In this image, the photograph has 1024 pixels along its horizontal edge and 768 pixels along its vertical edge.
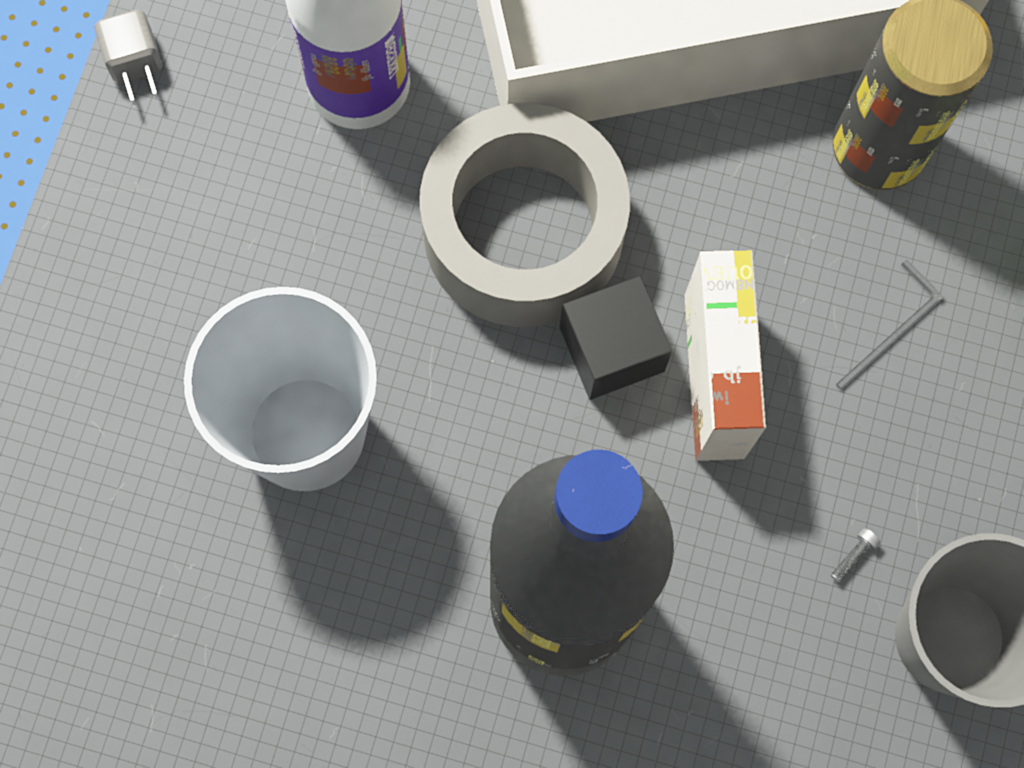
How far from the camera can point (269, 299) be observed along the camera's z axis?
81.3 centimetres

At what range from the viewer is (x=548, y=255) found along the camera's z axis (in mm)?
935

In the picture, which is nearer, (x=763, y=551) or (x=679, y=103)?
(x=763, y=551)

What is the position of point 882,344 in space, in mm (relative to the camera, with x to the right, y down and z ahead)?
(199, -21, 921)

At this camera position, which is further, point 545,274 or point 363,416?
point 545,274

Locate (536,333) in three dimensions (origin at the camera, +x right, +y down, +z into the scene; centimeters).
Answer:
(1.3, -2.7, 92.4)

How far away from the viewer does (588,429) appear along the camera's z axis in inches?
35.87

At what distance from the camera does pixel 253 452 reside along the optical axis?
895mm

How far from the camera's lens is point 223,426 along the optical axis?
843 millimetres

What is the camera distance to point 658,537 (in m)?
0.690

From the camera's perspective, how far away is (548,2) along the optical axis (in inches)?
38.19

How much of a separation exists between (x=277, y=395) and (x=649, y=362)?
0.648 feet

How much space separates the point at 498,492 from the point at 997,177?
1.077ft

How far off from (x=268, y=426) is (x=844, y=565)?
30.9 centimetres

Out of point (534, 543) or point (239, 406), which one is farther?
point (239, 406)

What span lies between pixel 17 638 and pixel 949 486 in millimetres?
491

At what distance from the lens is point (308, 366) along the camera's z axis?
0.893 m
